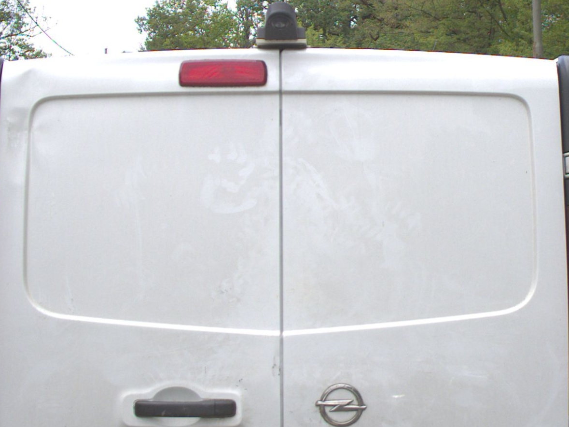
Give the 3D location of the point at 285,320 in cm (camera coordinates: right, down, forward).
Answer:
(0, 27, 426)

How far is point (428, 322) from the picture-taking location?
4262mm

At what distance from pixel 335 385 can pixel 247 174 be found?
587 mm

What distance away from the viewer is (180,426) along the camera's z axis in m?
4.26

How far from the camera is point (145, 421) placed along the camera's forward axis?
428 cm

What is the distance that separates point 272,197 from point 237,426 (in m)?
0.60

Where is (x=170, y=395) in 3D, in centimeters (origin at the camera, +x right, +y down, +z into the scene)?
(-29, 46, 424)

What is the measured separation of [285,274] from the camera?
432 cm

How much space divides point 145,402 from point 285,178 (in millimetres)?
682

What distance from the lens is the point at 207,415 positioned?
4.24 metres

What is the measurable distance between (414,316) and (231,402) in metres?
0.52

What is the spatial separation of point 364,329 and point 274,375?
259 mm

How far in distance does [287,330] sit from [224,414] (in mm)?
269

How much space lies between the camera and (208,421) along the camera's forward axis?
13.9 feet

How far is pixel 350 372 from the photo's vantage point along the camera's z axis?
13.9 ft

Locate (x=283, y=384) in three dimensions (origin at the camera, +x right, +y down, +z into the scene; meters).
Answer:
(0.00, 0.43, 4.24)

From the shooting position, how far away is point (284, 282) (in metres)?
4.26

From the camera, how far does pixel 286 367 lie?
428 centimetres
